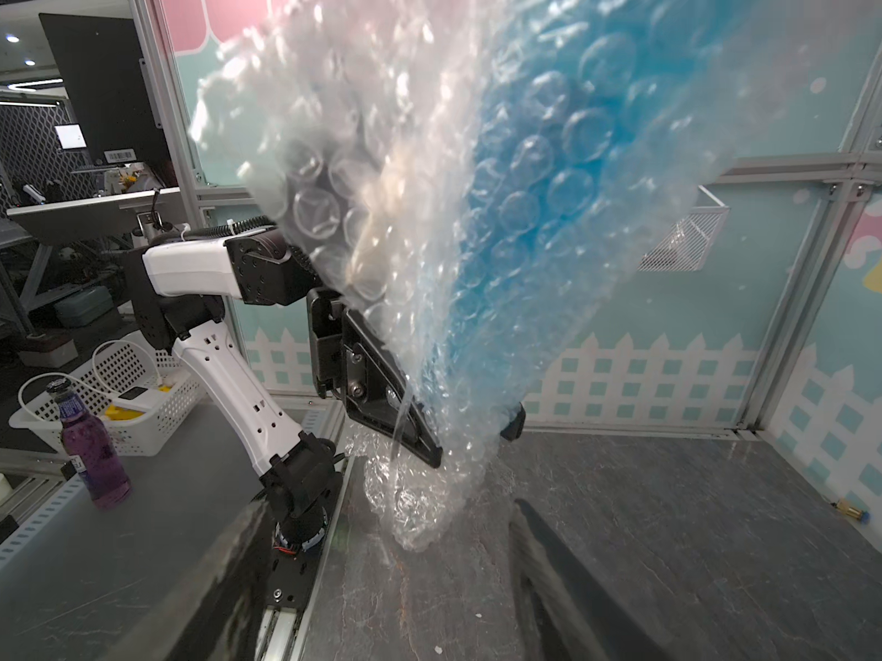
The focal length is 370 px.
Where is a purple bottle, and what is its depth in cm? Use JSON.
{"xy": [95, 458], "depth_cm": 58.0}
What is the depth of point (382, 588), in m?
0.472
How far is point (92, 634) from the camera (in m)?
0.447
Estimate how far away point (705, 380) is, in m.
0.692
